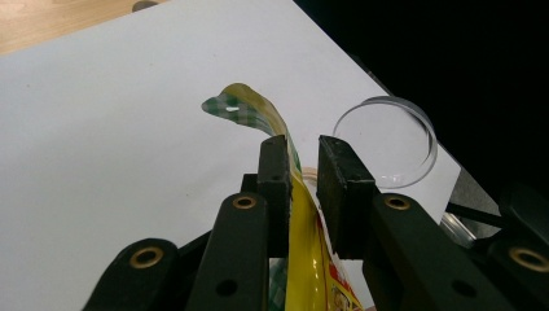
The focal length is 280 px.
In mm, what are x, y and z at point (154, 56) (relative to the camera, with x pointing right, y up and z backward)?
(-146, 122, -344)

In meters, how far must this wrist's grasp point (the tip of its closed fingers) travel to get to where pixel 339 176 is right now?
0.033

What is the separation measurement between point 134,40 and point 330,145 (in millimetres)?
338

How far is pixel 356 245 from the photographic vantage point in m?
0.083

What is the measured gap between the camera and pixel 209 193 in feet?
0.988

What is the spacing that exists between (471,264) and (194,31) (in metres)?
0.409

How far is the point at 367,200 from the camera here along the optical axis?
0.256ft

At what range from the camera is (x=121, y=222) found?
25.8cm

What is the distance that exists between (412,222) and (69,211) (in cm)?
28.1

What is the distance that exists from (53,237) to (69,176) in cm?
5.4

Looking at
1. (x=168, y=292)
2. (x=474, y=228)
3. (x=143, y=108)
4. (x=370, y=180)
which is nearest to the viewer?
(x=168, y=292)

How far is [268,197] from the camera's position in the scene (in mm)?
79

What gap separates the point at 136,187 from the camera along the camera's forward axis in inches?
10.84

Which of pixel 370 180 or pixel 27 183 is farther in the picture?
pixel 27 183

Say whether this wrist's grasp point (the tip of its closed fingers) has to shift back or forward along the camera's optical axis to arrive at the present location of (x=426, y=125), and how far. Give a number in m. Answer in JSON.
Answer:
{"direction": "forward", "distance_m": 0.089}

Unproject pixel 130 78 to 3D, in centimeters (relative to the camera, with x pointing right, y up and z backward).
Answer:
(-16.4, 8.8, -31.9)

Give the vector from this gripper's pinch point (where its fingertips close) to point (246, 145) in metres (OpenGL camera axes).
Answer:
(-0.043, 0.018, -0.231)

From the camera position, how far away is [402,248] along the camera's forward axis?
0.058 metres

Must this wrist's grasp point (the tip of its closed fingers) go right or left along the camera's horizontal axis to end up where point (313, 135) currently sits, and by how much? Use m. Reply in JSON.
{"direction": "right", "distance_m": 0.046}

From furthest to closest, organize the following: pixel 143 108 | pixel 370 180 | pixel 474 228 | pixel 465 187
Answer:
pixel 465 187 → pixel 474 228 → pixel 143 108 → pixel 370 180

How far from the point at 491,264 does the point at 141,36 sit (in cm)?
39.7

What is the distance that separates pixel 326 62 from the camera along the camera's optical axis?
18.38 inches

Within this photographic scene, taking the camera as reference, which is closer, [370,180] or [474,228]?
[370,180]

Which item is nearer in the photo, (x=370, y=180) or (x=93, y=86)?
(x=370, y=180)

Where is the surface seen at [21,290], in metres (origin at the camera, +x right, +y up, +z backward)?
(-0.193, -0.104, -0.214)

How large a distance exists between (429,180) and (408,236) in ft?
1.465

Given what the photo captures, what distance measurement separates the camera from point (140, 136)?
0.975ft
